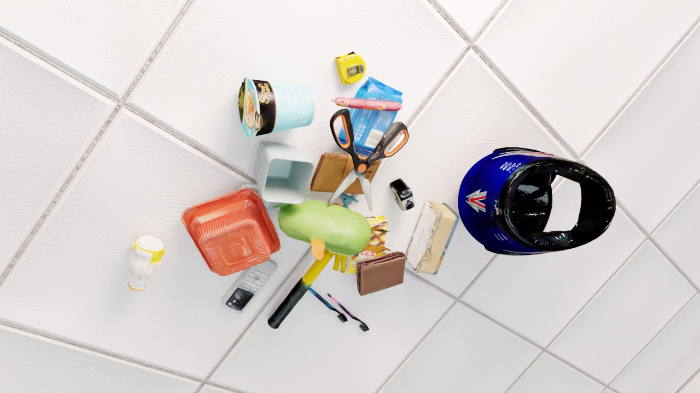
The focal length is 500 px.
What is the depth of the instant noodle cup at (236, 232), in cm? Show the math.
Endpoints: (195, 246), (270, 218)
Actual size ≈ 16.2 cm
Size in pixels = √((270 − 195)² + (246 − 218)²) = 80 px
Distance from the camera = focal length × actual size / size in pixels = 500 × 16.2 / 80 = 101.2 cm
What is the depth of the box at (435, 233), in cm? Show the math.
Endpoints: (444, 203), (418, 272)
Actual size ≈ 17.9 cm
Size in pixels = √((444 − 418)² + (272 − 203)²) = 74 px
Distance from the camera = focal length × actual size / size in pixels = 500 × 17.9 / 74 = 120.9 cm
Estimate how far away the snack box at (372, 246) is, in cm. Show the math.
Endpoints: (381, 215), (356, 273)
Actual size ≈ 14.9 cm
Size in pixels = √((381 − 356)² + (273 − 215)²) = 63 px
Distance from the camera = focal length × actual size / size in pixels = 500 × 14.9 / 63 = 118.3 cm
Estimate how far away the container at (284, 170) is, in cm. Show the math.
Endpoints: (272, 142), (272, 207)
Actual size ≈ 12.8 cm
Size in pixels = 207 − 142 = 65 px
Distance from the camera = focal length × actual size / size in pixels = 500 × 12.8 / 65 = 98.5 cm
